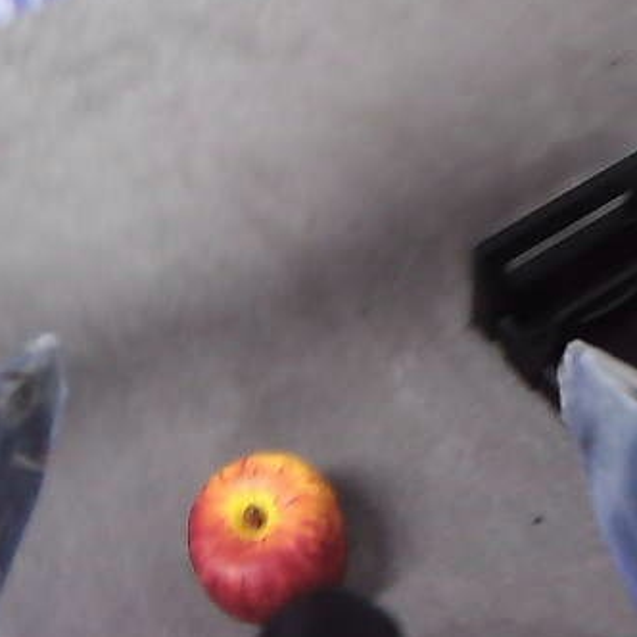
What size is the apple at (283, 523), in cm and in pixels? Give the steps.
True size ≈ 6.8 cm
Opposite edges: (193, 568), (336, 497)
Size in the image = √((336 − 193)² + (568 − 497)²) = 160 px
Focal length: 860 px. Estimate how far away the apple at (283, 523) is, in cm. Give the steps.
Depth = focal length × true size / size in the image = 860 × 6.8 / 160 = 36.5 cm
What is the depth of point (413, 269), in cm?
51.5
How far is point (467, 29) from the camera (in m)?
0.630
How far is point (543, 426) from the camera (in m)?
0.447
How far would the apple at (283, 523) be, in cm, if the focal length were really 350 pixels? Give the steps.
Depth = focal length × true size / size in the image = 350 × 6.8 / 160 = 14.9 cm
